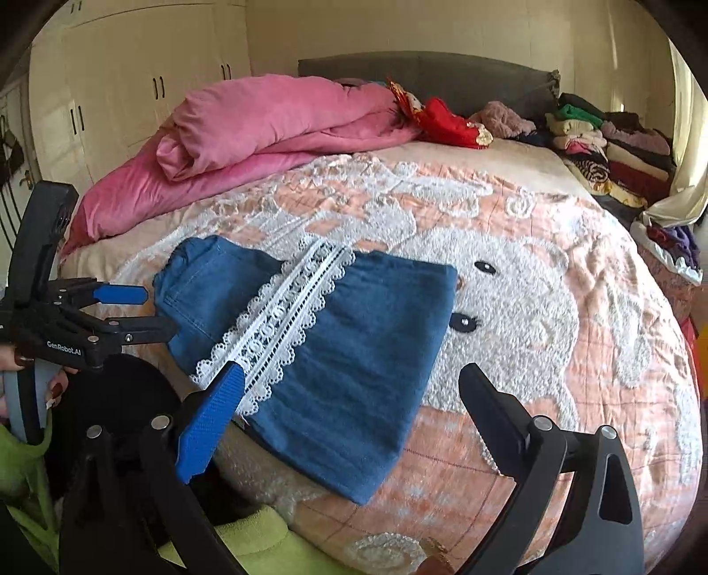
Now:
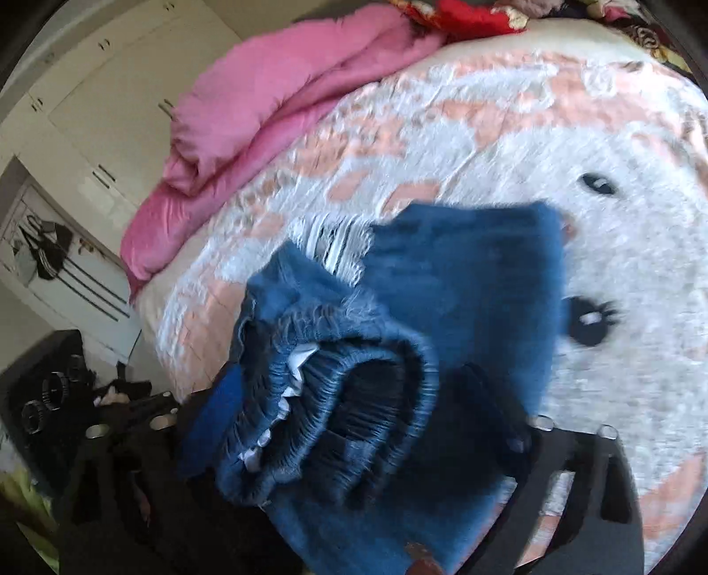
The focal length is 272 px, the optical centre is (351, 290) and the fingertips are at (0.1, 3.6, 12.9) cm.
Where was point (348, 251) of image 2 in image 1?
[338, 260]
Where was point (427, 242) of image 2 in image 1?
[384, 269]
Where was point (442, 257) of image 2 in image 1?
[391, 277]
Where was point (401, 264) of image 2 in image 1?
[368, 276]
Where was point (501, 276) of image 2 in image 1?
[421, 292]
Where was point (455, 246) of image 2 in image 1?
[399, 273]
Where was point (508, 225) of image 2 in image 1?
[430, 270]
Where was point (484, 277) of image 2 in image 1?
[411, 290]
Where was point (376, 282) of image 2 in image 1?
[352, 281]
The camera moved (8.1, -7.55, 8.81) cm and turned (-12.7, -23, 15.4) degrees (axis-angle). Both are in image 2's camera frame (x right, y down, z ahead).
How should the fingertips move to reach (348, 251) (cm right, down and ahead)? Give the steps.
In image 1: (338, 260)
Lens distortion: small
Corrected for the turn = (338, 260) rotated by (12.7, 23, -15.4) degrees = (435, 182)
Parallax in x = 435 − 348 = 87 px
Pixels from centre = 435 − 351 = 84 px
Depth = (focal length × move right − pixels from centre × move ahead) / parallax = (272 × 8.1 − 84 × 8.81) / 87 = (2203.2 − 740.04) / 87 = 1463.16 / 87 = 16.8 cm
Right of the camera = (x − centre x) × depth / focal length = (348 − 351) × 16.8 / 272 = -0.2 cm
Down from the camera = (y − centre y) × depth / focal length = (251 − 290) × 16.8 / 272 = -2.4 cm
From the fingertips = (right, down, depth) − fingertips = (-0.2, -2.4, 16.8) − (0.1, 3.6, 12.9) = (-0.3, -6.0, 3.9) cm
Would the fingertips close on that exact spot? no
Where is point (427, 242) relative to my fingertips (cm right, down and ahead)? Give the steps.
In image 1: (384, 269)
Lens distortion: small
Corrected for the turn = (384, 269) rotated by (12.7, 23, -15.4) degrees = (494, 172)
Parallax in y = 172 − 242 = -70 px
Pixels from centre = 172 − 290 = -118 px
Depth = (focal length × move down − pixels from centre × move ahead) / parallax = (272 × (-7.55) − (-118) × 8.81) / (-70) = (-2053.6 − (-1039.58)) / (-70) = -1014.02 / (-70) = 14.5 cm
Right of the camera ≈ 4.2 cm
Down from the camera ≈ -2.6 cm
From the fingertips = (right, down, depth) − fingertips = (4.2, -2.6, 14.5) − (0.1, 3.6, 12.9) = (4.1, -6.2, 1.6) cm
Would the fingertips close on that exact spot? no
